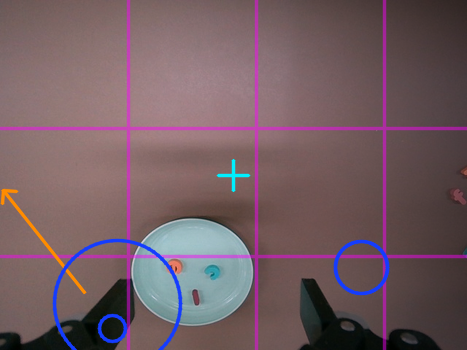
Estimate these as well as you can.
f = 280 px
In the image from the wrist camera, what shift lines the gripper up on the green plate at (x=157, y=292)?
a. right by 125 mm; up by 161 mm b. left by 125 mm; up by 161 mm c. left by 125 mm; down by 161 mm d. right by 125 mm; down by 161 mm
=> c
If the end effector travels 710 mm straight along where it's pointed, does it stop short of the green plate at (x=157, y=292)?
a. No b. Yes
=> a
